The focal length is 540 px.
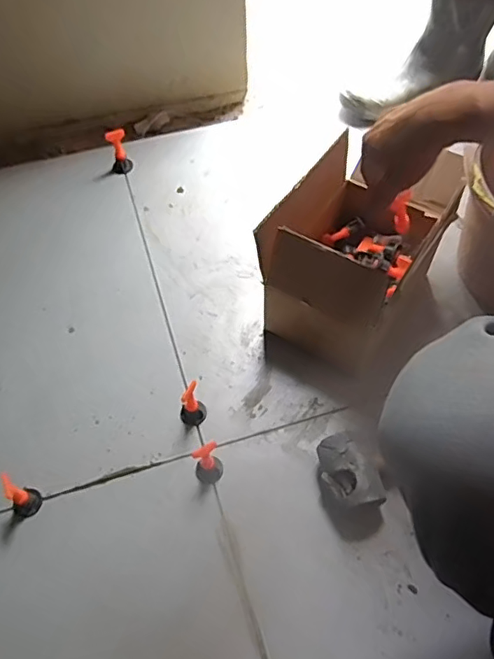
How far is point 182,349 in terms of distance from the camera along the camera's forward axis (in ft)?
2.510

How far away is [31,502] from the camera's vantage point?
65.5 cm

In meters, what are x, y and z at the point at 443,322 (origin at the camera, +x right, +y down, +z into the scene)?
(0.288, -0.006, 0.777)

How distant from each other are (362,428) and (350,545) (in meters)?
0.156

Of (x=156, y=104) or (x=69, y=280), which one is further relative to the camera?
(x=156, y=104)

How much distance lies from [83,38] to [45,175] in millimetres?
254

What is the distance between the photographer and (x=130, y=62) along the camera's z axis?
3.429 feet

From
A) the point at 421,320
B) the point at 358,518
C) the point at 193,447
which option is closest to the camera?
the point at 358,518

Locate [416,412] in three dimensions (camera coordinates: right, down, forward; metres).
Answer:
(0.088, 0.044, 0.270)

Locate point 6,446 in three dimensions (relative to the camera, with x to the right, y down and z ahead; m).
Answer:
(-0.312, 0.157, 0.709)

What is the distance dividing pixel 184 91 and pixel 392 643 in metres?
0.993

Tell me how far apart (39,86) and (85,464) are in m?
0.732

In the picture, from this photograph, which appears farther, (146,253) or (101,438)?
(146,253)

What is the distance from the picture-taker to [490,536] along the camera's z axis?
26.5 cm

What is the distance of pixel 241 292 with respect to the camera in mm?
820

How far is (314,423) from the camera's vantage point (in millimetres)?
700

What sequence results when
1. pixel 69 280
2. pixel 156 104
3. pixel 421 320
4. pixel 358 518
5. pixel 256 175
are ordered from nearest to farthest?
pixel 358 518, pixel 421 320, pixel 69 280, pixel 256 175, pixel 156 104

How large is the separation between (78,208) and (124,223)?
9.1 centimetres

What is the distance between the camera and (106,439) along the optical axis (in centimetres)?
70.2

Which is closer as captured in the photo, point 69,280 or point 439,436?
point 439,436

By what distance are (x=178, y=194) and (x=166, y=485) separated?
49.9cm

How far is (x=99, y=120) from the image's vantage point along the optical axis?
1.093m

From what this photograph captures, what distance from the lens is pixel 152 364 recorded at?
0.757m
